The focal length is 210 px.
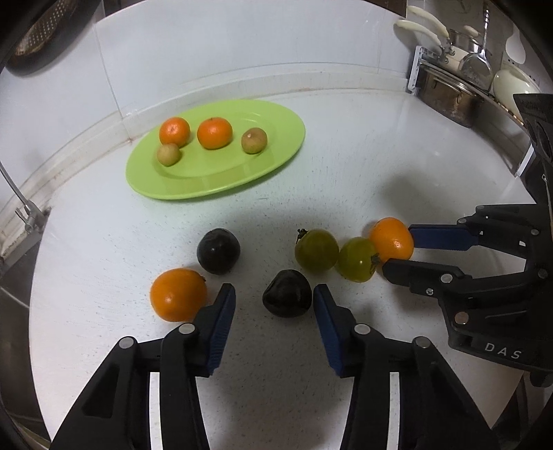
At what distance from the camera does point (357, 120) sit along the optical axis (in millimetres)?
273

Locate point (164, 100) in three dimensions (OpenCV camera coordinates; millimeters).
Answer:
(-182, -223, 267)

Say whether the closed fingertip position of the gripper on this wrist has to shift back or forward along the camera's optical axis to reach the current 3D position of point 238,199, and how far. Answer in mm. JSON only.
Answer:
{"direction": "forward", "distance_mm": 51}

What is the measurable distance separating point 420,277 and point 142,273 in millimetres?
190

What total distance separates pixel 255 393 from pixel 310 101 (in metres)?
0.40

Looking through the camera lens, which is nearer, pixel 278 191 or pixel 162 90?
pixel 278 191

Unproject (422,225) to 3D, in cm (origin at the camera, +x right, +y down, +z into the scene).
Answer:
(10.8, -0.7, 12.7)

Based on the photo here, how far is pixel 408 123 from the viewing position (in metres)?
0.29

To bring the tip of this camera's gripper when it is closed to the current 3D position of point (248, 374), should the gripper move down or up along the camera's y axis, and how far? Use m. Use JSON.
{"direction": "down", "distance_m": 0.045}

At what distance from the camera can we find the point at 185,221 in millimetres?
169

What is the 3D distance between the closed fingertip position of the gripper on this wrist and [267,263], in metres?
0.02

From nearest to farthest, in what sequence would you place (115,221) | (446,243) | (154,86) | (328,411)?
(328,411), (446,243), (115,221), (154,86)

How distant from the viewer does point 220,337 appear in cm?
8.0

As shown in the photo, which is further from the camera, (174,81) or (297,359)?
(174,81)

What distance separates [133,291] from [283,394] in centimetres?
12.8

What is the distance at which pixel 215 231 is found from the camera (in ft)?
0.44

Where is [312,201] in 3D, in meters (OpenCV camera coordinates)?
(0.033, -0.028, 0.176)

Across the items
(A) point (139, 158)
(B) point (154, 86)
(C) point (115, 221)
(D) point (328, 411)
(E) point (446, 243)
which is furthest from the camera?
(B) point (154, 86)

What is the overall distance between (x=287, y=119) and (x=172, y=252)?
199mm

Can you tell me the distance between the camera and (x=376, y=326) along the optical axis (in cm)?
11.5

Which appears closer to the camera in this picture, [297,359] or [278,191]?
[297,359]

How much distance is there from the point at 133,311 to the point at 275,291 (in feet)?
0.35

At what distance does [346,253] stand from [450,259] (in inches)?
4.39

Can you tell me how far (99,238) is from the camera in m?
0.16

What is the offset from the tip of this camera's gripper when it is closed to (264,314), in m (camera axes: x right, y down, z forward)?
(-0.006, 0.014, -0.006)

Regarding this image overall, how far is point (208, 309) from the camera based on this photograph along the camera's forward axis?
0.09m

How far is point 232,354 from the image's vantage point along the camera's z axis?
11.0 centimetres
